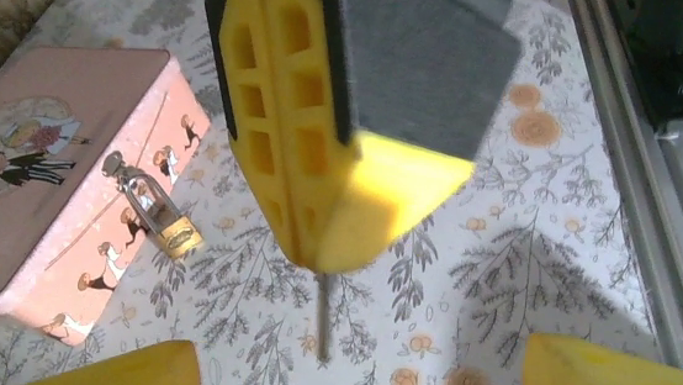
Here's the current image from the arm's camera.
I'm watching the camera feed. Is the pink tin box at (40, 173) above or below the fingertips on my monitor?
Above.
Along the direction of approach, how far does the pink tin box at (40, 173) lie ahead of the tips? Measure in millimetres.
254 mm.
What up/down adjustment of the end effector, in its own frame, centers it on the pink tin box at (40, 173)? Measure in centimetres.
Down 7.5 cm.
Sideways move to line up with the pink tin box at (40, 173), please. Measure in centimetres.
Left 23.6 cm.
